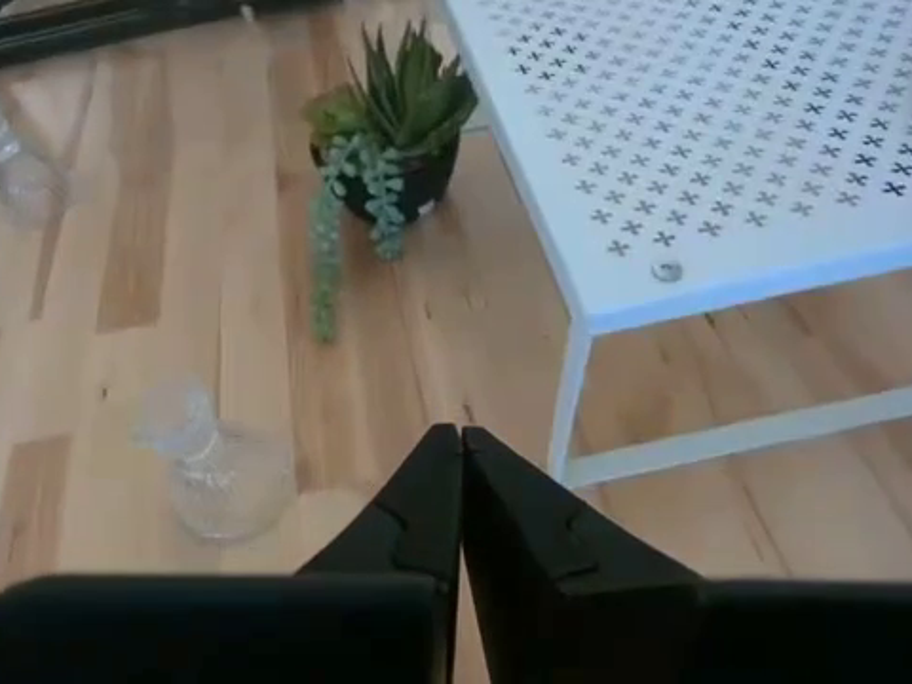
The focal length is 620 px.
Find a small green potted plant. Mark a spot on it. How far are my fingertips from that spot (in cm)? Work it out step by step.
Where the fingertips would meet: pixel (462, 452), depth ≈ 10.9 cm
Small green potted plant: pixel (386, 122), depth ≈ 37.3 cm
Ahead = object depth - fingertip depth = 37.3 - 10.9 = 26.4 cm
Right of the fingertips ≈ -2.0 cm
Down from the fingertips ≈ -15.4 cm
Distance = √(ahead² + right² + down²) = √(26.4² + (-2.0)² + (-15.4)²) = 30.6 cm
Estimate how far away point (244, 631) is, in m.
0.036
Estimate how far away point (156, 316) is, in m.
0.422
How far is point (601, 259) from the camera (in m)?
0.206
